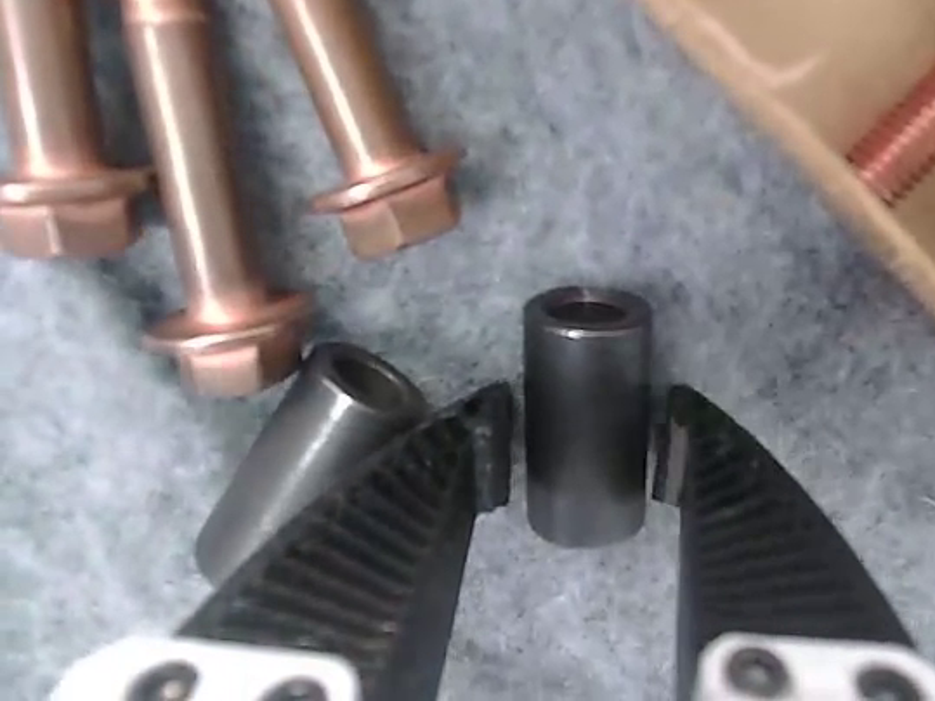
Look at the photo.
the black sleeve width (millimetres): 18
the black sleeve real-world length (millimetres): 38
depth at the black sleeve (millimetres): 109
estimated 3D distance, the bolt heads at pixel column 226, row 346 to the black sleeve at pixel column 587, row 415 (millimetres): 49
